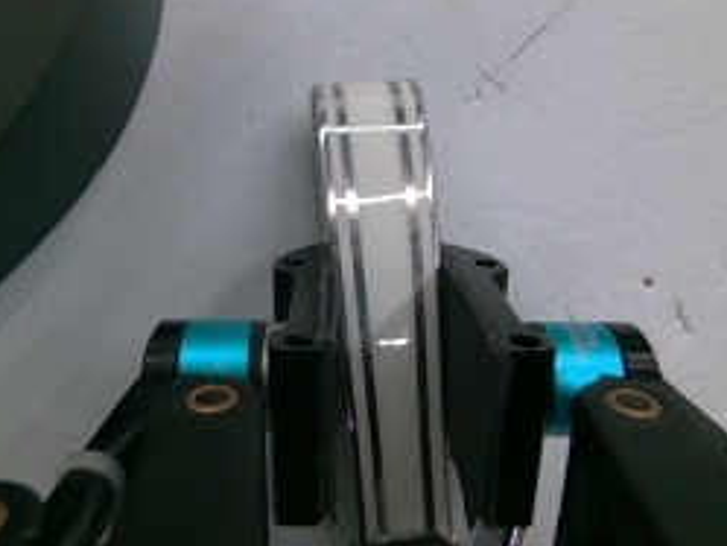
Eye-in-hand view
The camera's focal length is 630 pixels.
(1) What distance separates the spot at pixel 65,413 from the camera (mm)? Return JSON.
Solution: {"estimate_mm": 104}
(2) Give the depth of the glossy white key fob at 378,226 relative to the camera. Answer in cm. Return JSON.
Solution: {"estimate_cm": 8.8}
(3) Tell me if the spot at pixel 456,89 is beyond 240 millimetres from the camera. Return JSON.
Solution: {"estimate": false}
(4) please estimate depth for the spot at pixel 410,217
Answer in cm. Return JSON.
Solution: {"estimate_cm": 8.9}
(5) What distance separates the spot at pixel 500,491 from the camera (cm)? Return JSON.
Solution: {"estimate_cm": 7.7}
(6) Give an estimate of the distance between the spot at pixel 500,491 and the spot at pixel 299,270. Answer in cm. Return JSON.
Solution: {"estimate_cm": 3.8}
